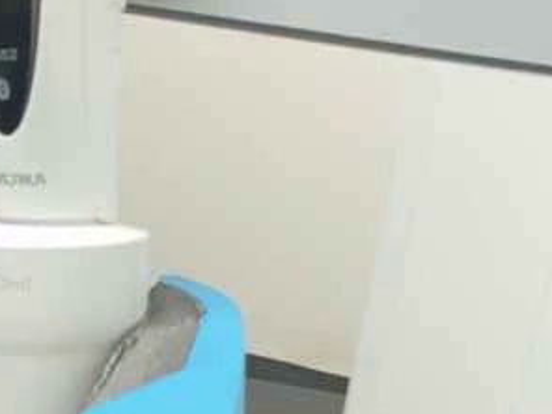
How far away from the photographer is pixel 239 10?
17.9cm

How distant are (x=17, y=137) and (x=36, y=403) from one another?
0.035 meters

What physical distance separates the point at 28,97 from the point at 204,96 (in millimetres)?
883

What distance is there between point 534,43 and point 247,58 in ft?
2.646

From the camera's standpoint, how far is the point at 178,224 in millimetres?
1028

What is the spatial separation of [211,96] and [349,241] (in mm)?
240

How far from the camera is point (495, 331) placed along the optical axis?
1.108 feet

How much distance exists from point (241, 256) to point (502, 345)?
694mm

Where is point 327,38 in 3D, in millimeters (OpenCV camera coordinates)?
(11, -37, 179)

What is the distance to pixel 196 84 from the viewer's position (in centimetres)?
98.0

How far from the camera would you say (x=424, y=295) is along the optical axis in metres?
0.404

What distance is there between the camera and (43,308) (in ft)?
0.349

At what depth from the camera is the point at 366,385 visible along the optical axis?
0.467 metres

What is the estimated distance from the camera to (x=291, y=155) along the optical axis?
96.3 centimetres

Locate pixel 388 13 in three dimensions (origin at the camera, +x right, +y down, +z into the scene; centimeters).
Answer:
(2.4, -4.1, 17.0)

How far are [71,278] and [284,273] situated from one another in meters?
0.895

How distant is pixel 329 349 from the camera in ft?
3.266

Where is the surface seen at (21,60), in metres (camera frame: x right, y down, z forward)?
(-0.032, -0.018, 0.106)
